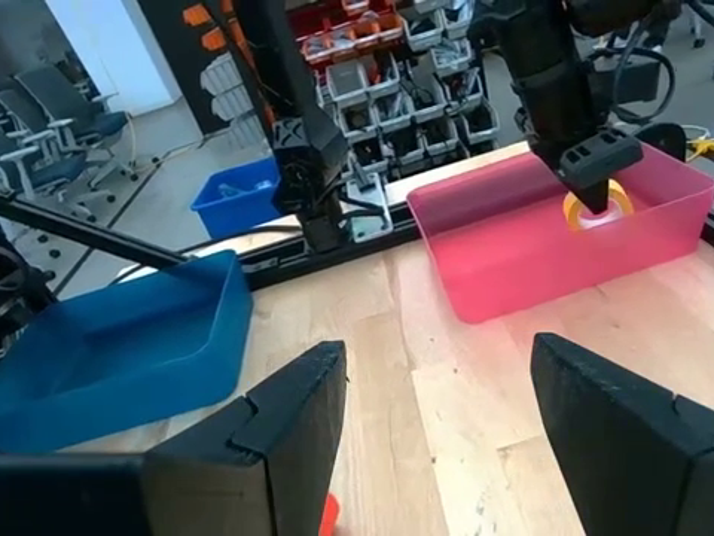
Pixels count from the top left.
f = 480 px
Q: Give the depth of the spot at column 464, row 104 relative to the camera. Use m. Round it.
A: Its depth is about 2.12 m.
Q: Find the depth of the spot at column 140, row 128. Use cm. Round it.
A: Maybe 495 cm.
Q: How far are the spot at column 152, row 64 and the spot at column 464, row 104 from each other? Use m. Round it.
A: Just about 3.92 m.
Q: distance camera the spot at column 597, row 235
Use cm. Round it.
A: The depth is 40 cm.
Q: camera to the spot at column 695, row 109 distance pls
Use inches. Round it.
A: The camera is 94 in from the spot at column 695, row 109.
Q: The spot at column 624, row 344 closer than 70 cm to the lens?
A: Yes
